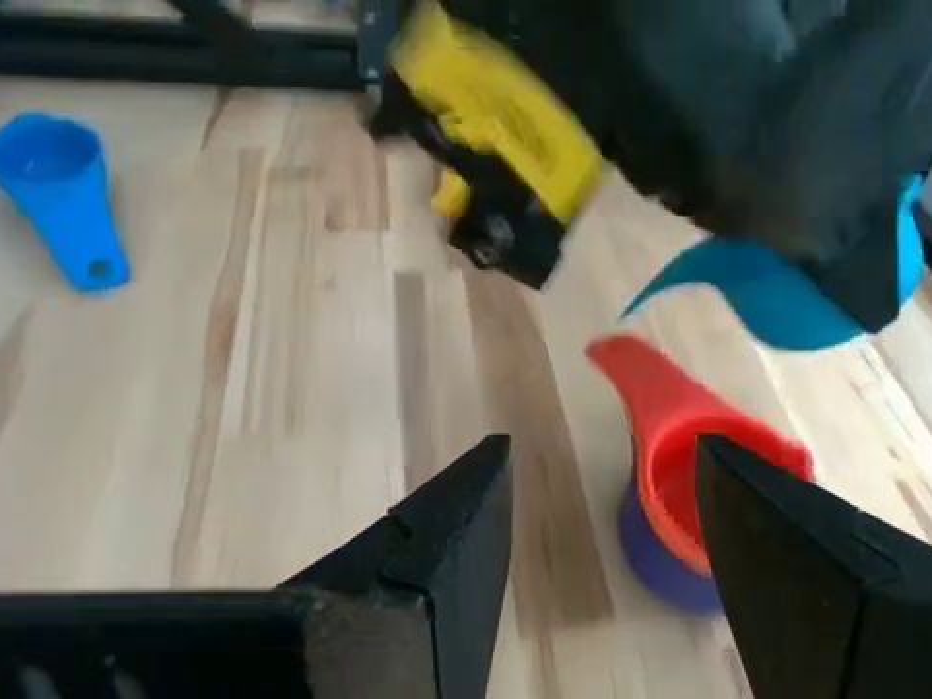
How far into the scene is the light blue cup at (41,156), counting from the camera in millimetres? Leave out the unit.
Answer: 384
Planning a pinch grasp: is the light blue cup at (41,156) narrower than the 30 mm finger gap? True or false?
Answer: False
